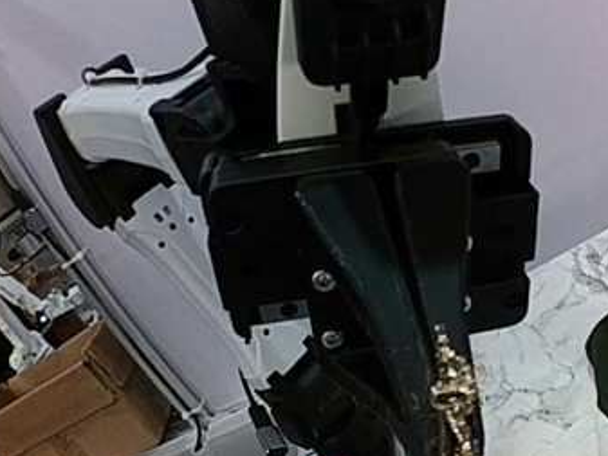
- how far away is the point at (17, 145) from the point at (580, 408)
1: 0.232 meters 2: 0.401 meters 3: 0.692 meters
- 3: 0.692 meters
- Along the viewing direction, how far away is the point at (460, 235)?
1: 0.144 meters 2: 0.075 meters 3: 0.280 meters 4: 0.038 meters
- 1: 0.144 meters
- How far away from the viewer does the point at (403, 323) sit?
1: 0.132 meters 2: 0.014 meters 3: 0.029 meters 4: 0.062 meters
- 1: 0.132 meters
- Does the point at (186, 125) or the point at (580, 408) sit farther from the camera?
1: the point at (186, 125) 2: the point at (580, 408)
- 2: the point at (580, 408)
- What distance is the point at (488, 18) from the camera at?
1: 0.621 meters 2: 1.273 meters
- 1: 0.621 meters
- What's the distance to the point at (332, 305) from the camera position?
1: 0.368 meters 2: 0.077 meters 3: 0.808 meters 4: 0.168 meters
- 4: 0.168 meters
